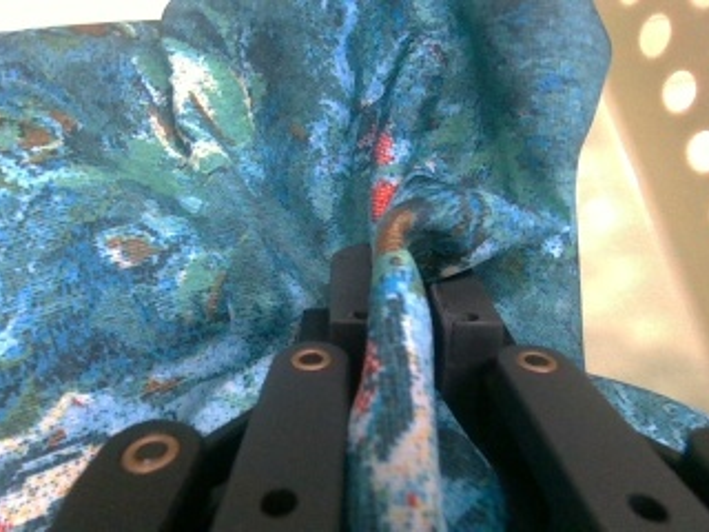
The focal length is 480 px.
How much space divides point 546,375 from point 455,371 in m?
0.01

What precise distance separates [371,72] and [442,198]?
0.05m

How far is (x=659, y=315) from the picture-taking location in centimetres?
15.2

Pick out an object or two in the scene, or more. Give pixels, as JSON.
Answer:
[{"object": "blue patterned cloth", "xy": [156, 180]}]

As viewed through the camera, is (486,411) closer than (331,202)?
Yes

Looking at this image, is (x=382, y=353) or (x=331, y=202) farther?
(x=331, y=202)

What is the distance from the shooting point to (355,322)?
81 millimetres

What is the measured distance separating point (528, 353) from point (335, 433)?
0.116ft

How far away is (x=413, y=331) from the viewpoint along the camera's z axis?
74mm

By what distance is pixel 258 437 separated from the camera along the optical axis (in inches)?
2.30

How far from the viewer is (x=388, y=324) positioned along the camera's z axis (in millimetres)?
75

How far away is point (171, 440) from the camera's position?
6.1 cm

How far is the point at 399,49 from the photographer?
0.12 meters

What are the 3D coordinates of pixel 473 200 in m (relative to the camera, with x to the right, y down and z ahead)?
(0.022, -0.012, 0.090)

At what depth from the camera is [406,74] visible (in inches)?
4.51

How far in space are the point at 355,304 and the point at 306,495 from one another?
3.9 cm

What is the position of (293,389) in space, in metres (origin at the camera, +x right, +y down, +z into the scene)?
(-0.009, 0.017, 0.068)

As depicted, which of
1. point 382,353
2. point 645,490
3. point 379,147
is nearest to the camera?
point 645,490
